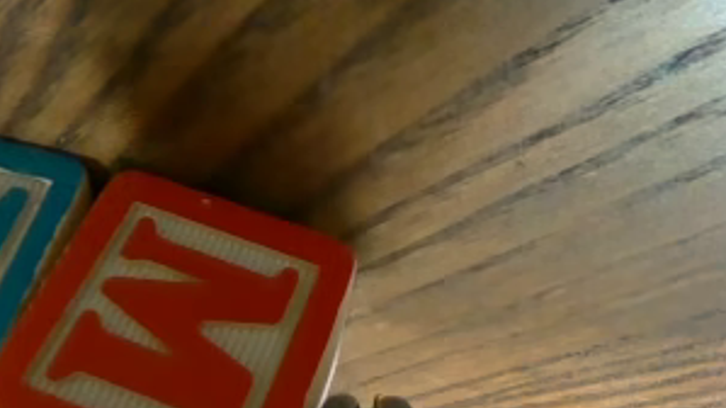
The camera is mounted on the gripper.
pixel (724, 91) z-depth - 7.0cm
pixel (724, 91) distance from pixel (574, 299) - 3.8cm
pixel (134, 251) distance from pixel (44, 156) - 1.7cm
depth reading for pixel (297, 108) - 8.0cm
